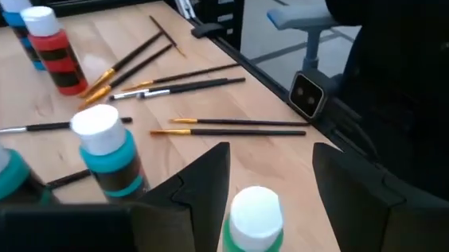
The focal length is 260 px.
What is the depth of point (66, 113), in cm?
29.2
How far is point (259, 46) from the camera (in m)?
2.02
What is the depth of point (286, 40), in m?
2.15
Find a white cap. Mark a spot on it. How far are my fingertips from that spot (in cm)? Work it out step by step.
Where the fingertips would meet: pixel (273, 156), depth ≈ 11.0 cm
White cap: pixel (255, 208), depth ≈ 12.3 cm
Ahead = object depth − fingertip depth = 12.3 − 11.0 = 1.3 cm
Right of the fingertips ≈ -0.7 cm
Down from the fingertips ≈ 2.8 cm
Straight-line distance = √(ahead² + right² + down²) = √(1.3² + (-0.7)² + 2.8²) = 3.2 cm
